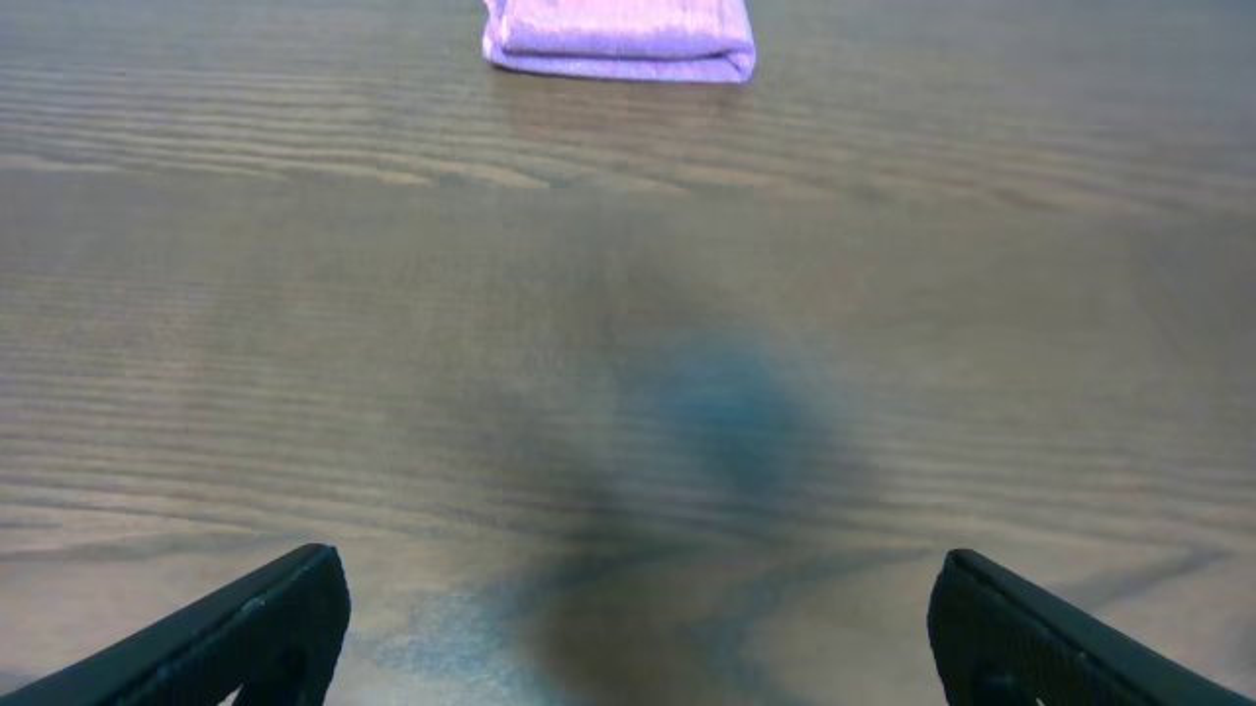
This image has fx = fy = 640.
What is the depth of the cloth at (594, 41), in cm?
36.4
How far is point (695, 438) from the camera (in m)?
0.27
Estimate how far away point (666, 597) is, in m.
0.24
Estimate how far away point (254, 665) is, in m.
0.07
